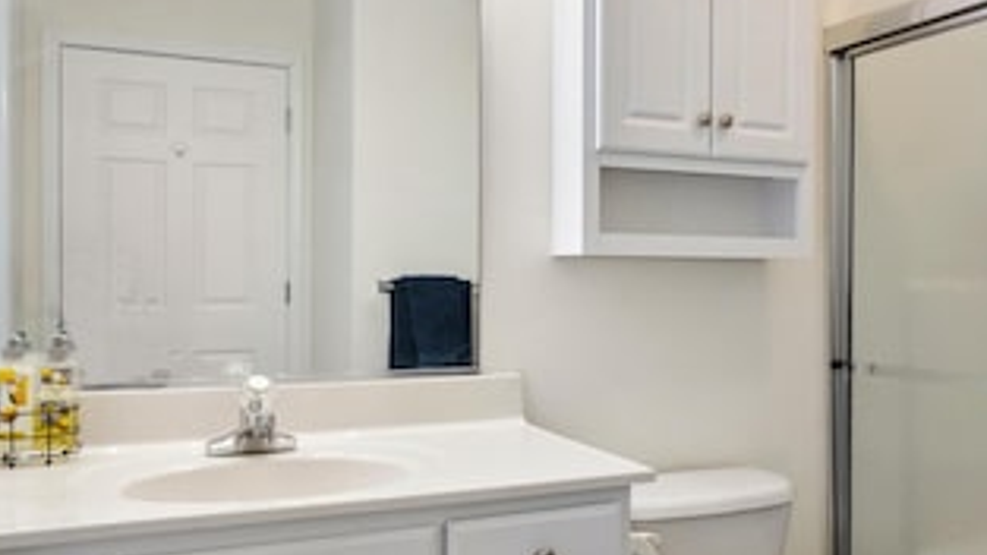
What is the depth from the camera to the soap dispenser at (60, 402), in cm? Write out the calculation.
Opposite edges: (58, 326), (58, 461)
True size across the line of sight ≈ 22.1 cm
Size in the image = 461 - 326 = 135 px
Focal length ≈ 910 px
Distance from the camera = focal length * true size / size in the image = 910 * 22.1 / 135 = 149.0 cm
